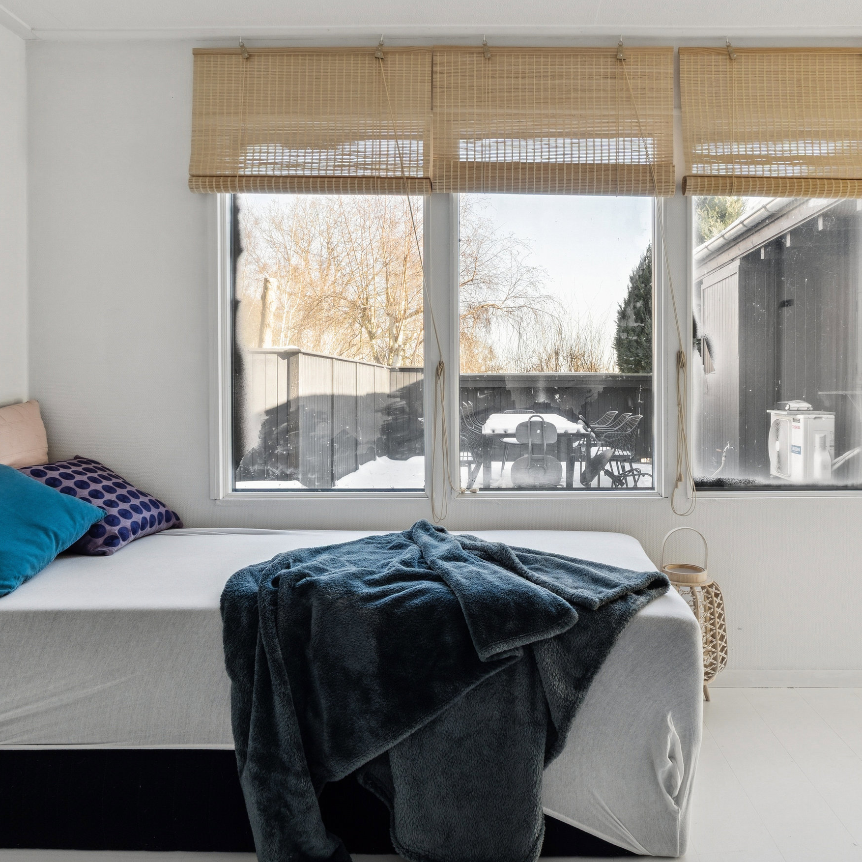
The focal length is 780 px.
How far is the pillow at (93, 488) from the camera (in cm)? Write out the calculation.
Endpoints: (20, 470), (181, 524)
Real size ~ 52.8 cm
Apparent size = sqrt((181 - 20)**2 + (524 - 470)**2) = 170 px
Distance from the camera = focal length * real size / apparent size = 780 * 52.8 / 170 = 242.3 cm
